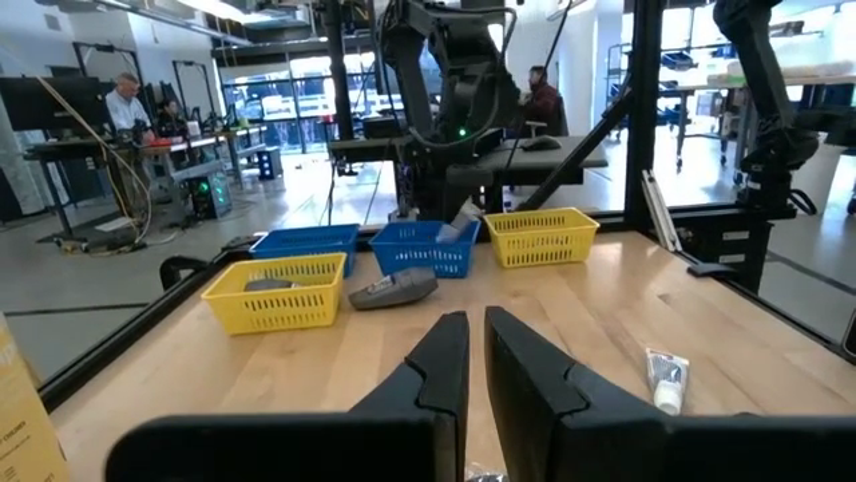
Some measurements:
Given the gripper's current pointing direction, how far ahead of the fingertips is the white cap @ column 666, row 394? I need it in millimeters.
=> 176
For the tool to point directly at the white tube @ column 666, row 366, does it move up or down in the camera picture?
=> down
How far does the white tube @ column 666, row 366 sit to either side of the jaws? I need it in millimeters. Use signs: + is right.
=> 195
Estimate how much forward motion is left before the fingertips draw level with the white tube @ column 666, row 366. I need it in millimeters.
=> 223
From the gripper's perspective, how far above or below its aim is the white cap @ column 666, row 394? I need it in millimeters. Use signs: + is down.
=> 164
Relative to my gripper, is the white cap @ column 666, row 394 on the left or the right?
=> right
